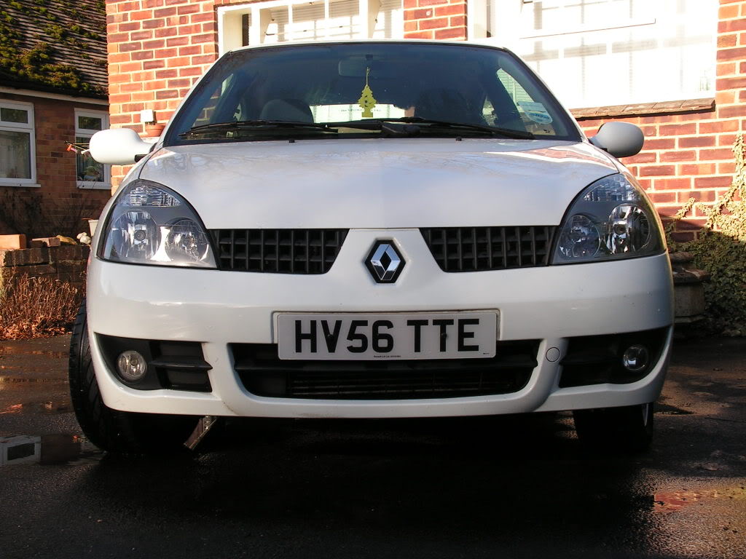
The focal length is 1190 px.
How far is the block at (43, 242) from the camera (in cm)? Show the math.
Opposite edges: (30, 243), (60, 241)
Physical size ~ 23.4 cm
Size in pixels = sqrt((60 - 30)**2 + (243 - 241)**2) = 30 px
Distance = focal length * physical size / size in pixels = 1190 * 23.4 / 30 = 928.2 cm
